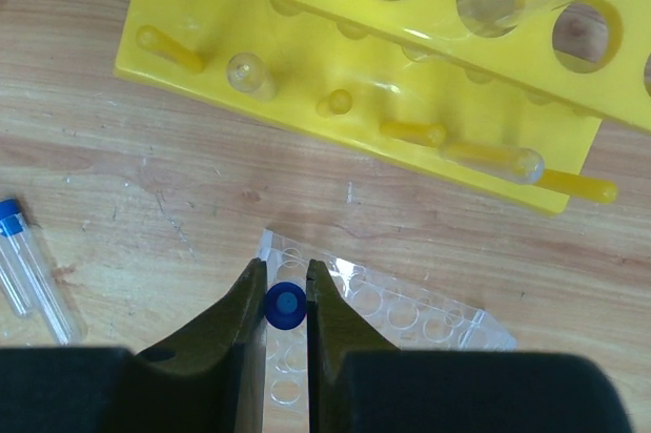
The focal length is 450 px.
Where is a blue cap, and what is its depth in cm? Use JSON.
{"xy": [4, 209], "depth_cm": 22.2}
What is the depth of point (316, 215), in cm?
23.7
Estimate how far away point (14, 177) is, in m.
0.23
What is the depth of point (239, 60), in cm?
13.7
